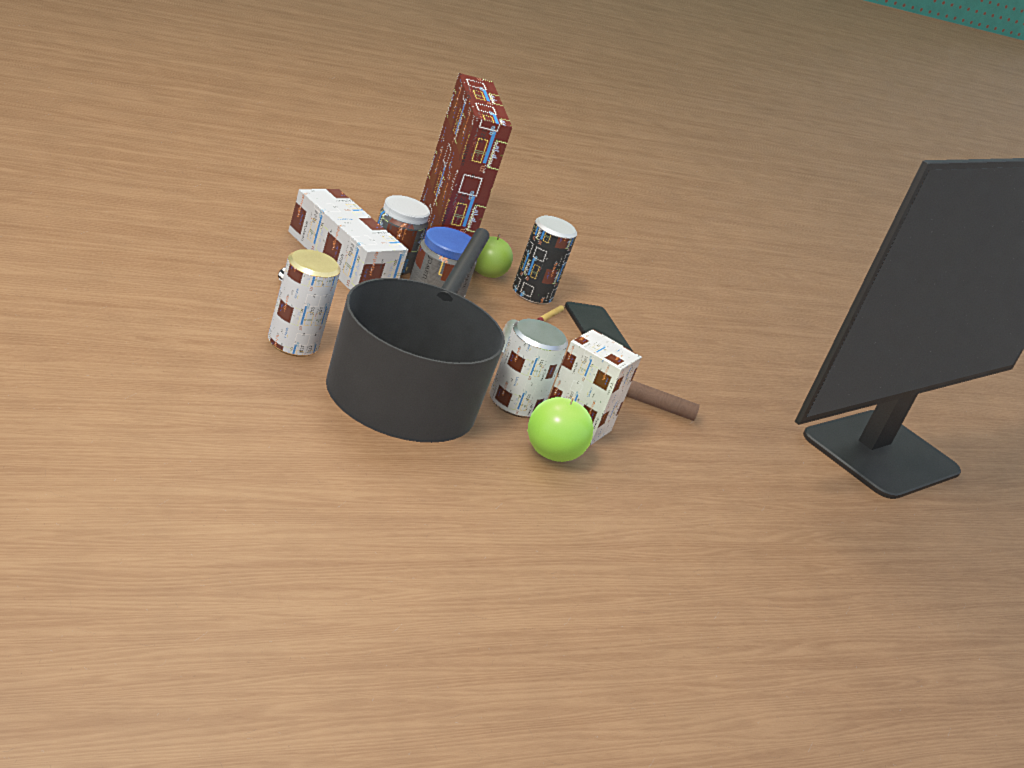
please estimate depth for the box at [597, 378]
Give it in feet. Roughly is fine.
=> 6 ft
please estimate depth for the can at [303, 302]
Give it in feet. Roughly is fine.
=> 5 ft
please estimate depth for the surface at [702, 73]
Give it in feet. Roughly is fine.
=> 12 ft
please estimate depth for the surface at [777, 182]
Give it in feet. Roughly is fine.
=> 10 ft
